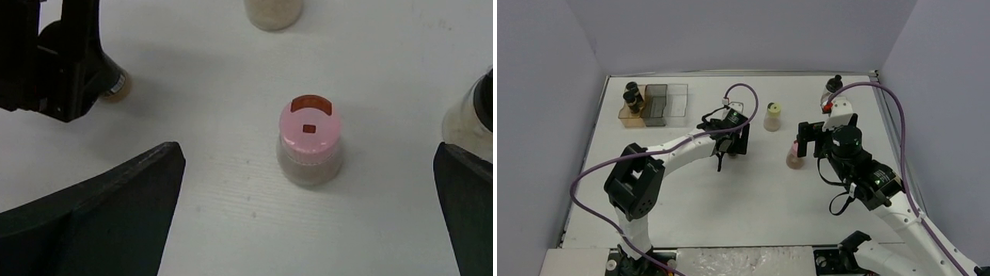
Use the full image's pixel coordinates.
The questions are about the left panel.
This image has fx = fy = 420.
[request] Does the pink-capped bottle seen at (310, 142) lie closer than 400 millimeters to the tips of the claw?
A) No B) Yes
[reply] B
